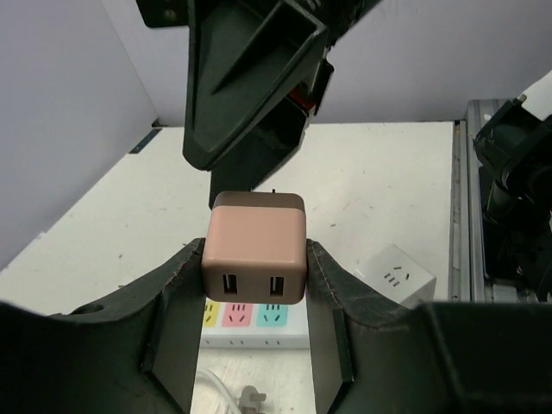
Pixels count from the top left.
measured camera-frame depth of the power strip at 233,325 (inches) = 15
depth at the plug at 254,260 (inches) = 5
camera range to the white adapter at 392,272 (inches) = 14
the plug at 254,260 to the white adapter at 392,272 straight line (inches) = 10
